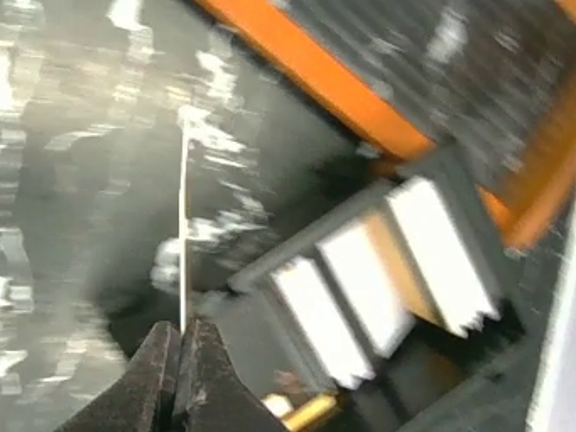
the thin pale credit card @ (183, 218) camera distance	37.0 centimeters
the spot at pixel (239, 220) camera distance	38.7 centimeters
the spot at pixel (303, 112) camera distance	39.2 centimeters
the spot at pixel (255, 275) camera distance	32.6 centimeters
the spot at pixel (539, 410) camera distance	48.1 centimeters
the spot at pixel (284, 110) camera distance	38.8 centimeters
